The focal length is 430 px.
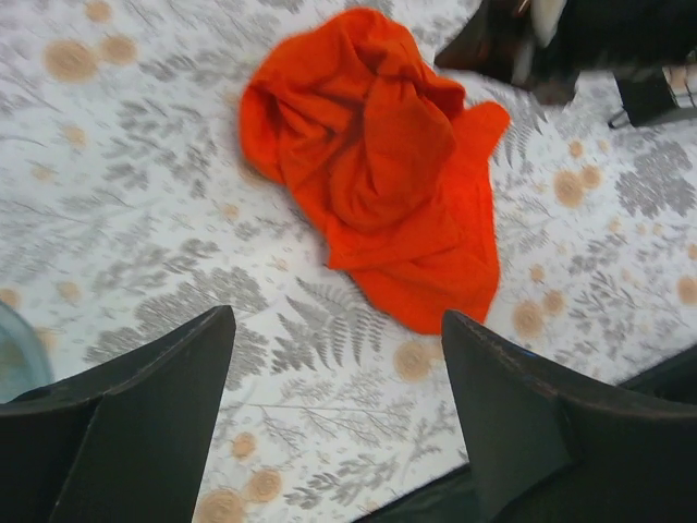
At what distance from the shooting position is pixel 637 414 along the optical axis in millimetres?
59

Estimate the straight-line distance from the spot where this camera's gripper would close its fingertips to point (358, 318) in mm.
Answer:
263

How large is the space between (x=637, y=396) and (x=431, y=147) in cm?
31.9

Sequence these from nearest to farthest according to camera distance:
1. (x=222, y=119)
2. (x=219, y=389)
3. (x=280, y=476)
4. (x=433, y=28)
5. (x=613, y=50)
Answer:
(x=219, y=389), (x=613, y=50), (x=280, y=476), (x=222, y=119), (x=433, y=28)

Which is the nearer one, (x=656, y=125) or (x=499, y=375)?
(x=499, y=375)

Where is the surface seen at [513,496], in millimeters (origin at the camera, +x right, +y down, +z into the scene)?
(36, 47, 87)

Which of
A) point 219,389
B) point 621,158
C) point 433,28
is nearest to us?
point 219,389

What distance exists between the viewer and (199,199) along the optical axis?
1.250 feet

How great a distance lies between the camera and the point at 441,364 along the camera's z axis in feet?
1.41

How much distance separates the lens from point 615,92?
55.8cm

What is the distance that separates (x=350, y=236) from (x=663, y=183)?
1.525ft

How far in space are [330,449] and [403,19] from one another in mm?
457

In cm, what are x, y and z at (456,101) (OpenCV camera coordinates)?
(11.6, -16.2, 42.2)

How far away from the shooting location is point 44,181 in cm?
34.6

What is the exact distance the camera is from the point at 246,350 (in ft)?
1.23

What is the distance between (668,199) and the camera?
0.56 meters

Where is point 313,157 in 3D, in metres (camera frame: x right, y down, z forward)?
(-0.024, -0.098, 0.389)

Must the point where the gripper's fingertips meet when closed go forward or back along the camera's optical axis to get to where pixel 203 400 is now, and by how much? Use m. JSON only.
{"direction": "back", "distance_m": 0.032}

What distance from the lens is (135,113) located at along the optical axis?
375 millimetres

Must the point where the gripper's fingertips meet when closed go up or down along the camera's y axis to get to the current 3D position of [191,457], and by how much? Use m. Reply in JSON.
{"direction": "down", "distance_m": 0.031}

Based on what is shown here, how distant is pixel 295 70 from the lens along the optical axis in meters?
0.38

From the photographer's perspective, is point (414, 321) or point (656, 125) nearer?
point (414, 321)

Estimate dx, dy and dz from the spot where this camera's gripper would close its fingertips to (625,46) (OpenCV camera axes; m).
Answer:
(0.141, -0.125, 0.056)

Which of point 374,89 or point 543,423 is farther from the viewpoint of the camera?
point 374,89

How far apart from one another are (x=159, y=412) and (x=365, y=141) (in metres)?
0.32

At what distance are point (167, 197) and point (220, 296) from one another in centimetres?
9.9

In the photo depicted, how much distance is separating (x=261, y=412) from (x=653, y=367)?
0.47 meters
